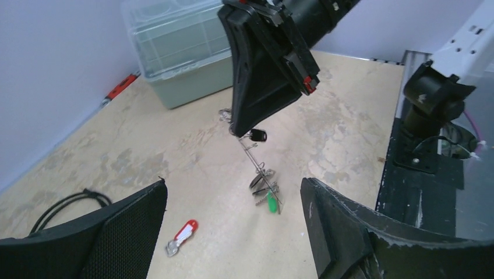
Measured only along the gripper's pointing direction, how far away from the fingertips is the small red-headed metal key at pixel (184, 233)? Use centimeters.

8.7

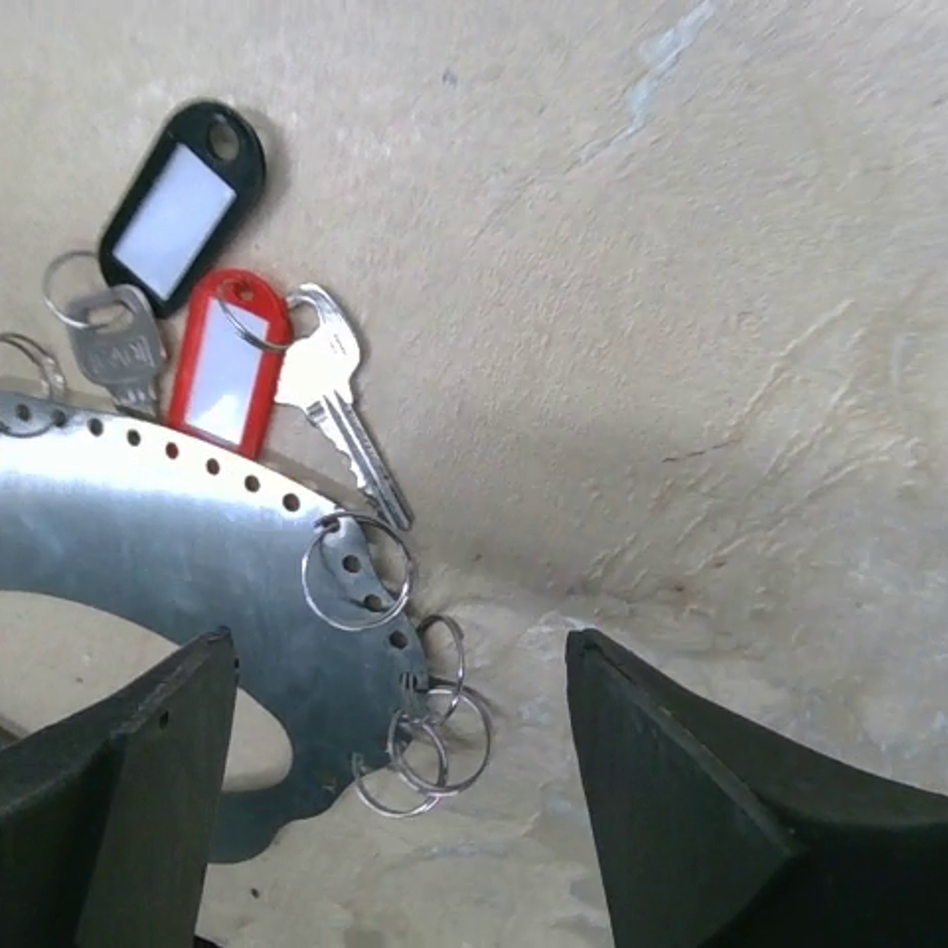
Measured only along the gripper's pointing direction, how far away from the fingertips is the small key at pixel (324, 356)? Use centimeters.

5.4

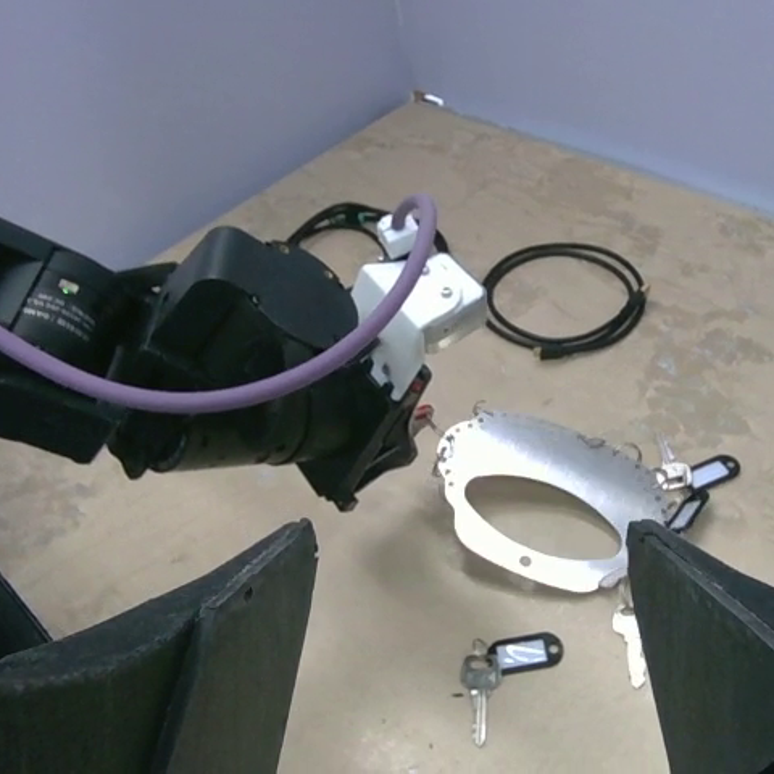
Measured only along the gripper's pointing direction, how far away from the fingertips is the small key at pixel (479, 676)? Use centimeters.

8.9

